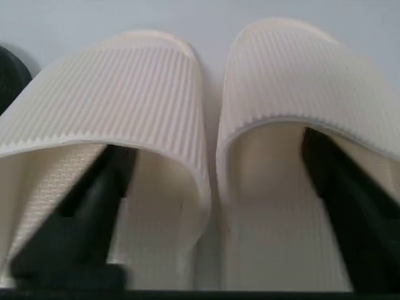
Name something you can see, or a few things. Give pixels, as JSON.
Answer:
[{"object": "white slippers", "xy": [146, 92]}]

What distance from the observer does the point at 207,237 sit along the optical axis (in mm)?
161

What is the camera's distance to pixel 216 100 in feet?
0.554

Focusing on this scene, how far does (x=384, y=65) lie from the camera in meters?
0.177

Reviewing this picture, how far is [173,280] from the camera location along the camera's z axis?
136mm
